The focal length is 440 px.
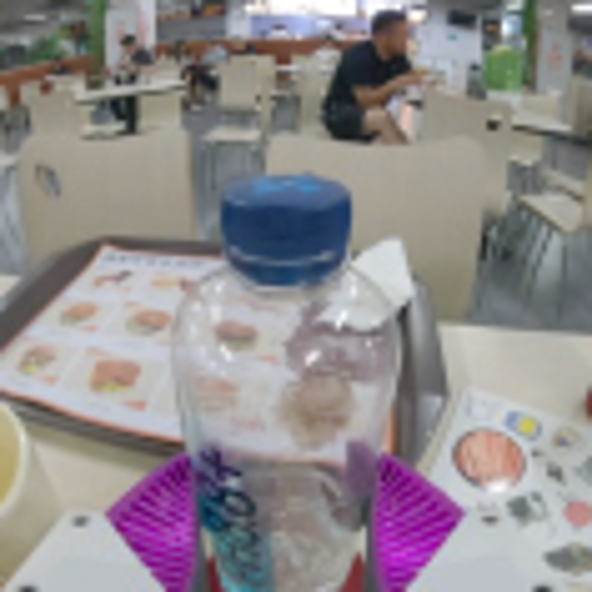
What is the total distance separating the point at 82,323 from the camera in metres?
0.40

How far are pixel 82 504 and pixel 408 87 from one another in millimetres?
2071

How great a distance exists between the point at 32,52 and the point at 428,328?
797.8 cm

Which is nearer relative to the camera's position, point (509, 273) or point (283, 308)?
point (283, 308)

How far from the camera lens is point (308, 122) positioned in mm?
2632

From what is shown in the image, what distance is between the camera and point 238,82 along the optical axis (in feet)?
11.13

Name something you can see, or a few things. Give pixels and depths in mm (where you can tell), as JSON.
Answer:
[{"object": "wide brown tray", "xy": [7, 333], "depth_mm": 371}, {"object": "pale worktop", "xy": [479, 368], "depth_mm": 365}, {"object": "blue cap", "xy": [288, 228]}, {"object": "clear plastic water bottle", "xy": [283, 368]}]

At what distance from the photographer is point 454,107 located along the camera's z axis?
4.558 feet

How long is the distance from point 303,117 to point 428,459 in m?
2.64

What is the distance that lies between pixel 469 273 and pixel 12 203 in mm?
3388

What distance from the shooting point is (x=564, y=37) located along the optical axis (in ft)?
15.44

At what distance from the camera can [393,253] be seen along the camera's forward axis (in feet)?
1.47

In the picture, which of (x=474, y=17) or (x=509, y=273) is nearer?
(x=509, y=273)

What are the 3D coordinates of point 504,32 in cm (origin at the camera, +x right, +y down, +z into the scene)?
(333.8, -414.6, 542.8)

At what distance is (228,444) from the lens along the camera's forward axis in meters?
0.09

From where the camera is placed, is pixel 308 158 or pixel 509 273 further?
pixel 509 273

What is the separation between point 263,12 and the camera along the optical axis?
627.0cm

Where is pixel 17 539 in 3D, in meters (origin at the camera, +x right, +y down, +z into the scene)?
(-0.120, 0.107, 0.138)
